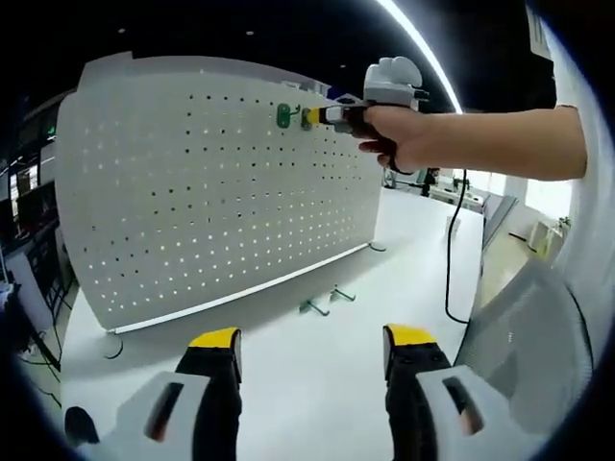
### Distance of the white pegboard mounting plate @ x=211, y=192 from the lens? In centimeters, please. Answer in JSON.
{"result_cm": 26.3}

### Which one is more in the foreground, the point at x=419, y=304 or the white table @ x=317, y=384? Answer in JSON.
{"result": "white table @ x=317, y=384"}

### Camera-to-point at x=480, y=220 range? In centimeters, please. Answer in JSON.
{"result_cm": 112.8}

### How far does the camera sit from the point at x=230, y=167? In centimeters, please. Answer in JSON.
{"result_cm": 27.0}

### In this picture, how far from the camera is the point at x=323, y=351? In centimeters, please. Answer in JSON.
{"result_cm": 25.4}

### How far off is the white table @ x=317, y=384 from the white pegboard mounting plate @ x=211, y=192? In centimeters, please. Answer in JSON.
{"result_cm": 29.4}

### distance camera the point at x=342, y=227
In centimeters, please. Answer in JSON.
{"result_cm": 49.7}

